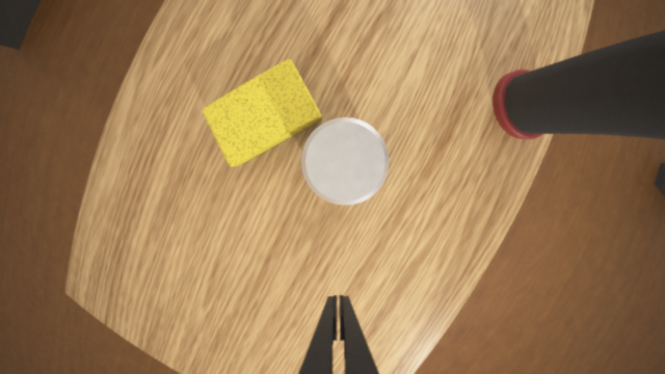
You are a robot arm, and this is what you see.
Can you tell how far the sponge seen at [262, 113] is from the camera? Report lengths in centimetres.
33.1
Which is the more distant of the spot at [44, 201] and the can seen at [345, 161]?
spot at [44, 201]
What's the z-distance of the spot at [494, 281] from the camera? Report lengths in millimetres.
1087
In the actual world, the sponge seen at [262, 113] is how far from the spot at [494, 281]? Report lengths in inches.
43.5
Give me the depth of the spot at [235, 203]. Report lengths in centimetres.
38.4
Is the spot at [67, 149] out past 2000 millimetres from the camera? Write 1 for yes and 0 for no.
0
